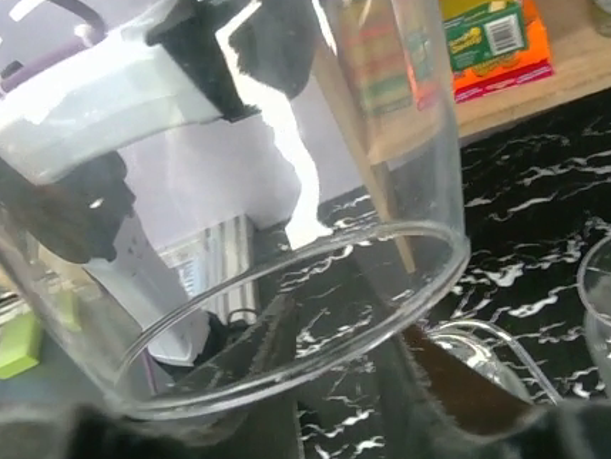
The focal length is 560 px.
<question>distance the point at x=574, y=304 and the point at x=61, y=381
A) 73.2 cm
B) 40.7 cm</question>
<answer>A) 73.2 cm</answer>
<question>Give me the depth of the point at x=473, y=325.
A) 21.4 cm
B) 108.1 cm
C) 63.0 cm
D) 36.7 cm</question>
<answer>C) 63.0 cm</answer>
<question>Quick sanity check: the point at x=61, y=381 more than 40 cm out from the camera?
A) No
B) Yes</question>
<answer>B) Yes</answer>
